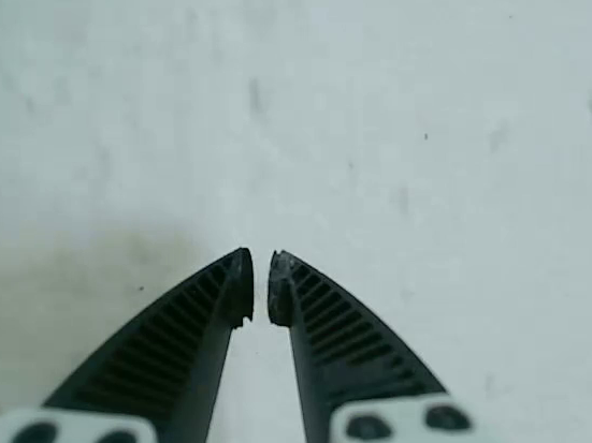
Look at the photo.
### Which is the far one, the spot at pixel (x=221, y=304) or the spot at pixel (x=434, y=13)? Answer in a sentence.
Comparing the spot at pixel (x=221, y=304) with the spot at pixel (x=434, y=13), the object at greater depth is the spot at pixel (x=434, y=13).

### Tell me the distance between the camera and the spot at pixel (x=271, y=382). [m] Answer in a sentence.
The camera is separated from the spot at pixel (x=271, y=382) by 0.151 metres.

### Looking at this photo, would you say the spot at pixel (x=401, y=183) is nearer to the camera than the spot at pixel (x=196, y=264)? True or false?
False

